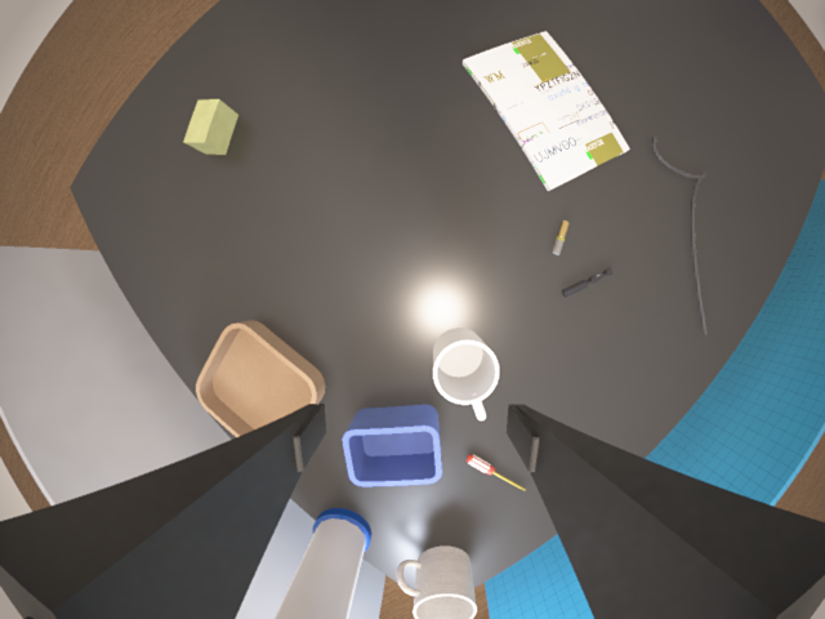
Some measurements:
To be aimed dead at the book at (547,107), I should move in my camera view up.
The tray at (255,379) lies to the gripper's left.
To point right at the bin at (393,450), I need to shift 1 in left and 7 in down.
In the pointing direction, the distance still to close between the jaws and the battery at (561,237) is 12 in.
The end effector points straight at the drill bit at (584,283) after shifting 8 in right and 2 in up.
